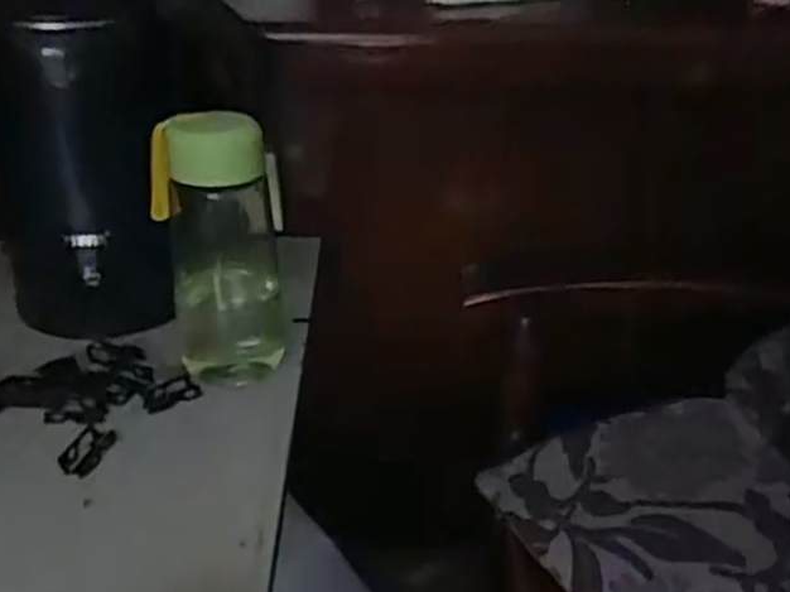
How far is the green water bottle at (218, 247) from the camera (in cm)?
63.9
